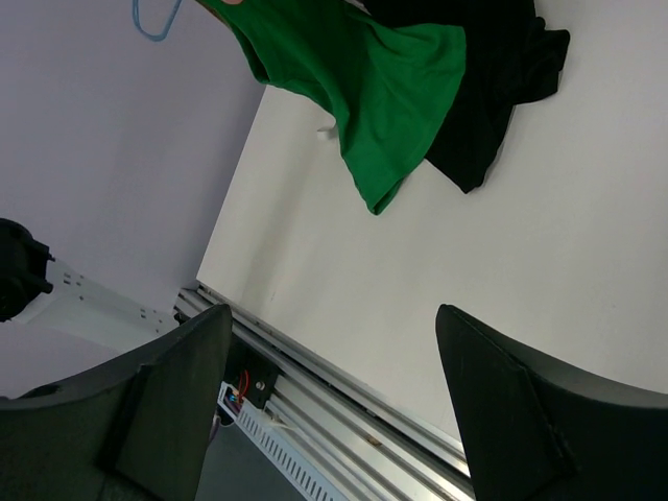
Prompt: If you measured straight from the surface at (604,44) to the surface at (296,112) with a ruler, what would you get? No need to be exact. Tell me briefly.
Response: Just about 507mm.

Prompt: Could you estimate how far the surface at (36,315) is from the camera? No need to be exact. Tell me briefly.
Response: Estimated at 429mm.

Prompt: Can you measure the surface at (138,371) to the surface at (36,315)? No need to be exact. Tell me briefly.
Response: Straight line: 446mm.

Prompt: How far are the surface at (197,28) and the surface at (524,272) from each other? No need to be exact. Tell me briefly.
Response: About 774mm.

Prompt: How far away does the surface at (124,53) sit from the point where this was shot? No need to be exact. Tell me briefly.
Response: Approximately 736mm.

Prompt: camera to the surface at (138,371) distance pls
No need to be exact. Tell me briefly.
Response: 83mm.

Prompt: Please verify whether the lens is less than 200mm from the surface at (604,44). True or false?
Response: false

